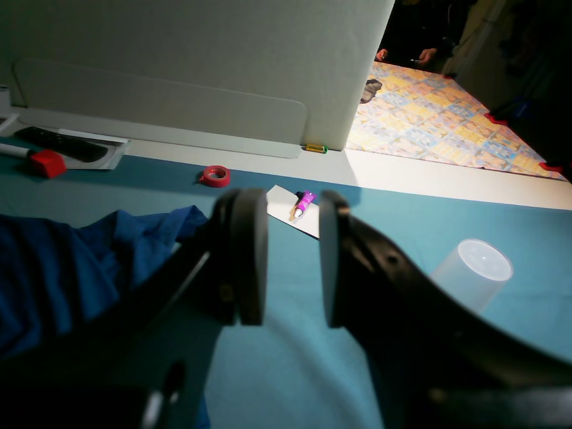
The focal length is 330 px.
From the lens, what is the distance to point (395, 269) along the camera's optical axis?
0.239 feet

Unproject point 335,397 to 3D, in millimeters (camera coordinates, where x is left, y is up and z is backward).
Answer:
(-53, -194, -346)

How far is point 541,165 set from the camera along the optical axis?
2.779 ft

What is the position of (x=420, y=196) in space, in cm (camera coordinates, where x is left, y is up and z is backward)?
(-26.9, 3.5, -64.8)

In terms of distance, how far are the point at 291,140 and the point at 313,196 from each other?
197mm

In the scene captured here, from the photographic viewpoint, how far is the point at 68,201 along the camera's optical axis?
19.43 inches

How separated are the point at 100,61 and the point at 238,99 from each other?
259mm

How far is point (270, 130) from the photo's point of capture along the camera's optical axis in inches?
28.44

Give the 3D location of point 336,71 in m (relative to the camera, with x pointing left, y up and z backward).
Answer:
(-0.101, 0.283, -0.645)

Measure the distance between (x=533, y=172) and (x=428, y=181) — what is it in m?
0.33

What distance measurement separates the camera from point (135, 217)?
1.505ft

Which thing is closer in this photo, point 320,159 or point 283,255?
point 283,255

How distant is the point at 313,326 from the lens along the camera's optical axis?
40.7cm

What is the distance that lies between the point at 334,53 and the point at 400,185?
0.951 feet

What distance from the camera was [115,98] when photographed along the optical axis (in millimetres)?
655

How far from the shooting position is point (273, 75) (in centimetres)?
64.4

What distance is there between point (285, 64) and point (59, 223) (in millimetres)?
469

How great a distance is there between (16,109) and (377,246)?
816 mm

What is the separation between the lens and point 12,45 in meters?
0.58

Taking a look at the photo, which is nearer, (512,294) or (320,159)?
(512,294)
